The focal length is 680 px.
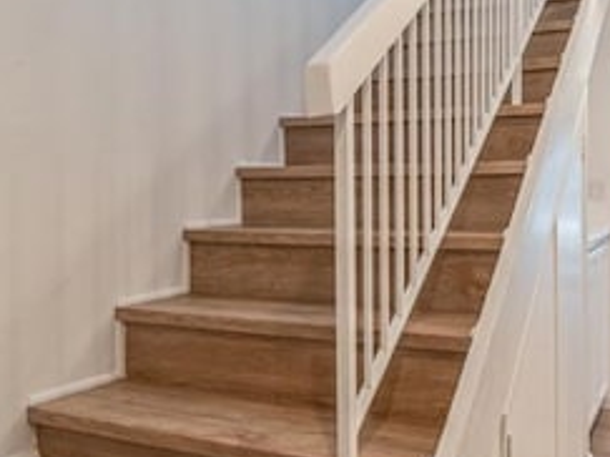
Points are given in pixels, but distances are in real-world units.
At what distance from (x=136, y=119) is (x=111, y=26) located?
282mm

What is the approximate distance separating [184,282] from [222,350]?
0.49 metres

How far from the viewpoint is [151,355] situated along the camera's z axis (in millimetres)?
2104

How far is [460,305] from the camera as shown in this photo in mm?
1780

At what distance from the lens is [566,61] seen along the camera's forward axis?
2210mm

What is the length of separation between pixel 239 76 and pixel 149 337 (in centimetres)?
105

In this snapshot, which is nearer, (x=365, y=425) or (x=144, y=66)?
(x=365, y=425)

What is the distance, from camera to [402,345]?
163 centimetres

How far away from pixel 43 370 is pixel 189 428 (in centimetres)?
50

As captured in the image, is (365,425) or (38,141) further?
(38,141)

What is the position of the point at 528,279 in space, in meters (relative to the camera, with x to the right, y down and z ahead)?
(0.59, 0.14, 1.71)

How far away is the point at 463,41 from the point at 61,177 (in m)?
1.16

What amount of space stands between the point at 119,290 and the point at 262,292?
1.36 ft

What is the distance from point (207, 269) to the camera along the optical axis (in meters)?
2.35

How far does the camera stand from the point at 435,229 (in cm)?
164

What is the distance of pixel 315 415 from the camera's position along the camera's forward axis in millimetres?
1731

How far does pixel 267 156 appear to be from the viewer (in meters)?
2.79

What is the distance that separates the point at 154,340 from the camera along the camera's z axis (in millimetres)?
2094

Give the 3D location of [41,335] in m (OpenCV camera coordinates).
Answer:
(-0.66, 0.27, 1.96)

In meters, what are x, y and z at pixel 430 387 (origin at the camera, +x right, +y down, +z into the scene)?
(0.31, 0.38, 1.61)
